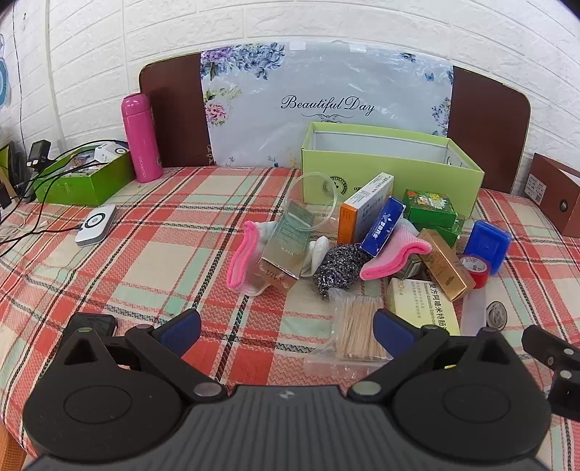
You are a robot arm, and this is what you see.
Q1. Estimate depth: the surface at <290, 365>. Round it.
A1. Looks like 0.21 m.

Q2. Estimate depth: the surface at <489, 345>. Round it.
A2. Looks like 0.07 m.

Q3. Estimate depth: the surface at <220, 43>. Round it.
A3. Looks like 0.41 m.

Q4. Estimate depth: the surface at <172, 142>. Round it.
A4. Looks like 0.54 m.

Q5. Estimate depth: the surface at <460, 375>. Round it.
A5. Looks like 0.06 m.

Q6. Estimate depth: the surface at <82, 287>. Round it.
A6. Looks like 0.28 m.

